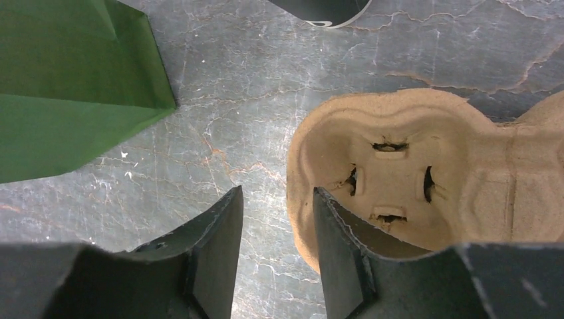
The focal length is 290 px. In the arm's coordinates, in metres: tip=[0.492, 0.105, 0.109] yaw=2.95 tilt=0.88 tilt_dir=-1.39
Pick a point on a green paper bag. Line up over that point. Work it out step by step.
Green paper bag: at (87, 92)
Where the gripper would land: (290, 186)
Gap right in the picture ≈ -0.158 m
Gap up in the picture ≈ 0.061 m
Picture right, in the arm's axes = (cos(yaw), sin(yaw)) = (cos(2.95), sin(2.95)) = (-0.982, 0.190)
Picture up, in the arm's axes = (-sin(yaw), cos(yaw)) = (-0.190, -0.982)
Move = gap right × picture right + gap up × picture up = -0.158 × (-0.982, 0.190) + 0.061 × (-0.190, -0.982) = (0.144, -0.090) m
New position = tip + move = (0.492, 0.105) + (0.144, -0.090) = (0.636, 0.015) m
Length of the move = √(0.144² + (-0.090)²) = 0.170 m
Lined up before moving (within 0.02 m)? 0.170 ≥ 0.02, so no
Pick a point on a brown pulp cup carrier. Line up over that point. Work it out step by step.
Brown pulp cup carrier: at (449, 177)
Where the gripper would land: (290, 186)
Gap right in the picture ≈ 0.082 m
Gap up in the picture ≈ 0.008 m
Picture right, in the arm's axes = (cos(yaw), sin(yaw)) = (cos(2.95), sin(2.95)) = (-0.982, 0.190)
Picture up, in the arm's axes = (-sin(yaw), cos(yaw)) = (-0.190, -0.982)
Move = gap right × picture right + gap up × picture up = 0.082 × (-0.982, 0.190) + 0.008 × (-0.190, -0.982) = (-0.082, 0.008) m
New position = tip + move = (0.492, 0.105) + (-0.082, 0.008) = (0.410, 0.113) m
Length of the move = √((-0.082)² + 0.008²) = 0.082 m
Lined up before moving (within 0.02 m)? 0.082 ≥ 0.02, so no
